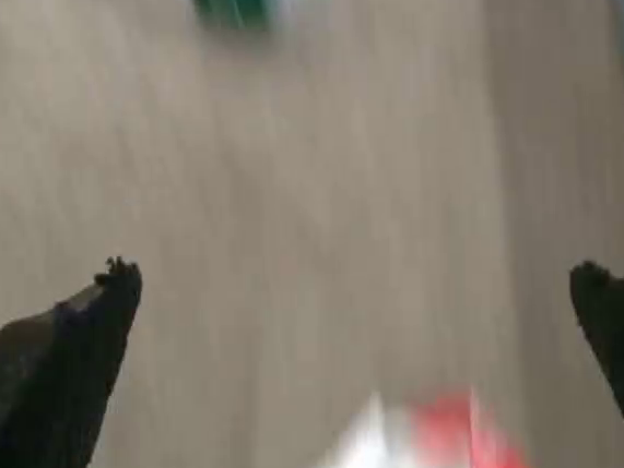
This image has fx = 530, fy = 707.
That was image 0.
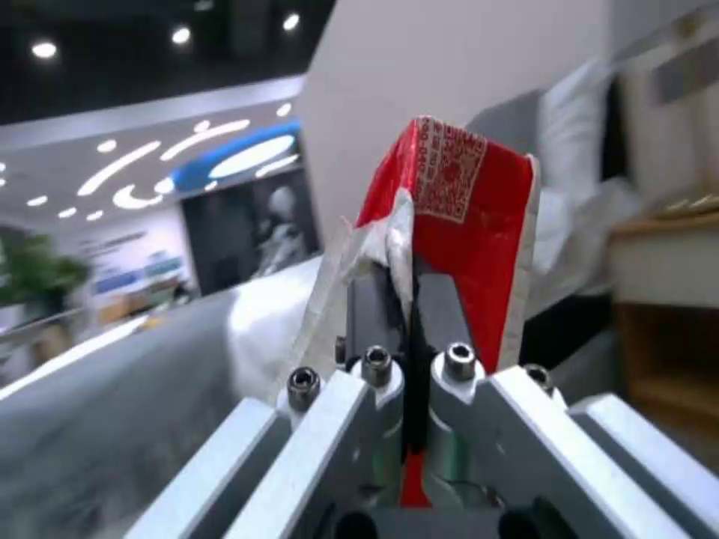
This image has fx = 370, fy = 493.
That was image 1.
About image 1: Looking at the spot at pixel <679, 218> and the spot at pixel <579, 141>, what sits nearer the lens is the spot at pixel <679, 218>.
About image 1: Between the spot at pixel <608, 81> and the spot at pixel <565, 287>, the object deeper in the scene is the spot at pixel <608, 81>.
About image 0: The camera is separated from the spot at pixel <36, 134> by 34.1cm.
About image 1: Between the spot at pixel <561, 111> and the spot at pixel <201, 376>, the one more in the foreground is the spot at pixel <201, 376>.
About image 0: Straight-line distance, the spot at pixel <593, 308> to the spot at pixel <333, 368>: 21.0cm.
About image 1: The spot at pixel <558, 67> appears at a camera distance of 120.4cm.
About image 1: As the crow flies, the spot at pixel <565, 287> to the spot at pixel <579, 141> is 44.2cm.
